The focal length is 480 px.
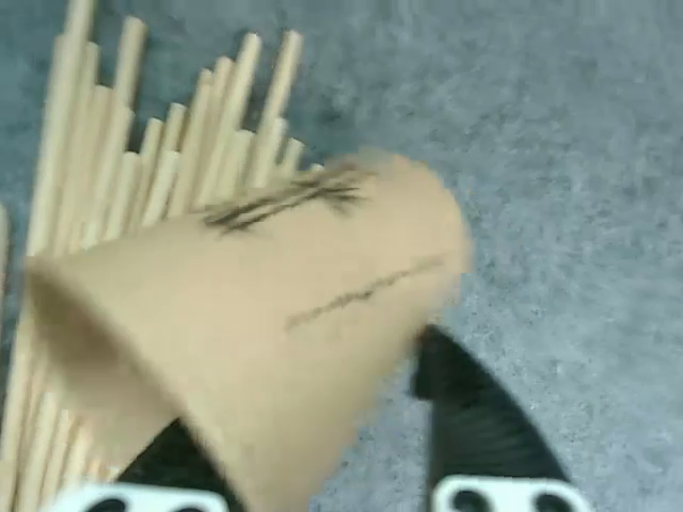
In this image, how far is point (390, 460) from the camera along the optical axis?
0.584 ft

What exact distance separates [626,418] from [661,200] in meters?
0.084

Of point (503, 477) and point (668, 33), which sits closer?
point (503, 477)

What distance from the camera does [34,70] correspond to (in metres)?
0.162

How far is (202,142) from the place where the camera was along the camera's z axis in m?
0.164

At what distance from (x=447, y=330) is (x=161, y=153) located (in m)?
0.119

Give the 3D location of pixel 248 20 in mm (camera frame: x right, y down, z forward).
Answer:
(-37, -82, 167)

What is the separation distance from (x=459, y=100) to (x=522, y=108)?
2.4cm

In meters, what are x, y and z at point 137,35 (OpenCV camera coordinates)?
(-0.074, -0.075, 0.163)

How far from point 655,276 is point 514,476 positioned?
0.452 feet

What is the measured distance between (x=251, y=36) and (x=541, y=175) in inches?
4.52

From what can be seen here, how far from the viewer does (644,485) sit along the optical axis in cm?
18.6

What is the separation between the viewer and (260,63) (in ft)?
0.551

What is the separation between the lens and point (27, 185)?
0.538ft

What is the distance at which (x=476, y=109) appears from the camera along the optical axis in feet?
0.576

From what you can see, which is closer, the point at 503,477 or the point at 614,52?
the point at 503,477

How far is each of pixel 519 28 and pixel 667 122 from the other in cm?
6.7

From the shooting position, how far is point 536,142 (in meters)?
0.178

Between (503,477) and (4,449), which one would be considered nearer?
(503,477)

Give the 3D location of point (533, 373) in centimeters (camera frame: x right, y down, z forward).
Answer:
(6.7, 4.4, 18.1)

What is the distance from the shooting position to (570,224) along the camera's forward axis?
0.180 m
